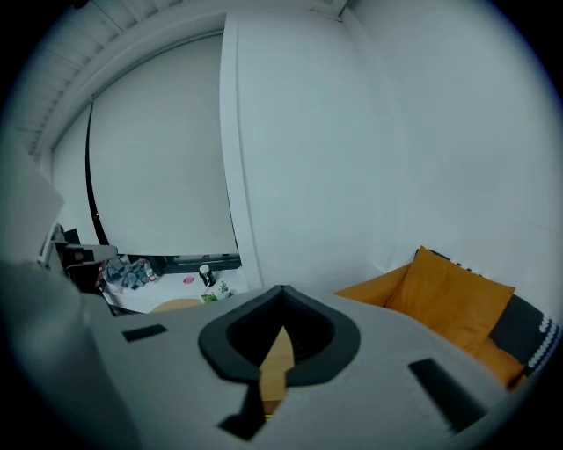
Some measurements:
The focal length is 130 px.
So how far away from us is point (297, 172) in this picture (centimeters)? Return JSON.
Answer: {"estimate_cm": 67.9}
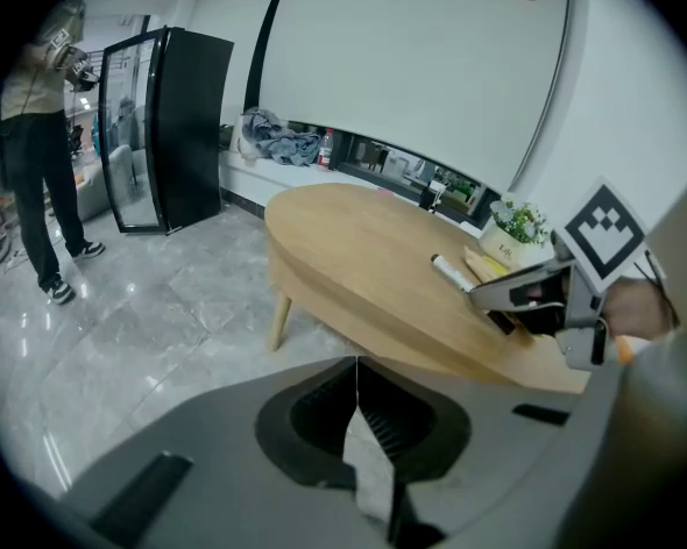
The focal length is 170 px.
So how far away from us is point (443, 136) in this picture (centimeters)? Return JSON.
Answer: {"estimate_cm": 56.1}
